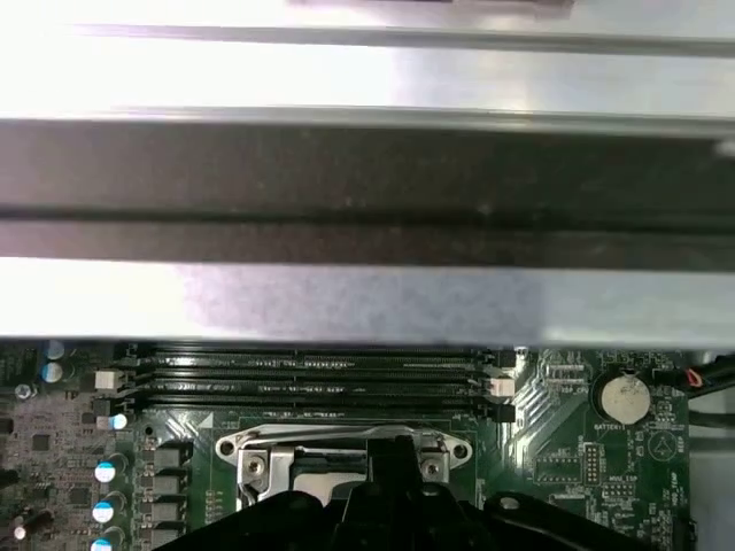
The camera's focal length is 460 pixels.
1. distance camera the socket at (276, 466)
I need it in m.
Roughly 0.177 m.
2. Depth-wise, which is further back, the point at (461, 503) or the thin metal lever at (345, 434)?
The thin metal lever at (345, 434).
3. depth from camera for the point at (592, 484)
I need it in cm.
Roughly 18.6 cm.
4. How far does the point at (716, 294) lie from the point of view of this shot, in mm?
Roughly 39 mm.
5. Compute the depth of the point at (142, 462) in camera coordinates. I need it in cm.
Roughly 18.2 cm.
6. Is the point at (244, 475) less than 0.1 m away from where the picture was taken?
No.
